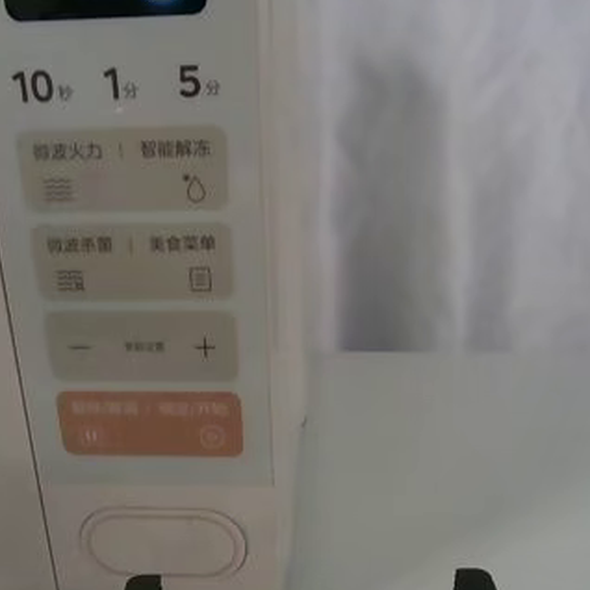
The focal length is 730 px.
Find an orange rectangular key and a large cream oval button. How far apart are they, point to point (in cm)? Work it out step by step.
Orange rectangular key: pixel (149, 423), depth ≈ 23.1 cm
Large cream oval button: pixel (166, 544), depth ≈ 24.9 cm
Offset in the image plane ≈ 4.3 cm
Depth offset = 24.9 - 23.1 = 1.8 cm
Distance = √(offset in the image plane² + depth offset²) = √(4.3² + 1.8²) = 4.7 cm
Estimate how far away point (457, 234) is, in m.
0.552
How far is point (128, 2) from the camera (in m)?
0.184
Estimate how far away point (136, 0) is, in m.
0.184
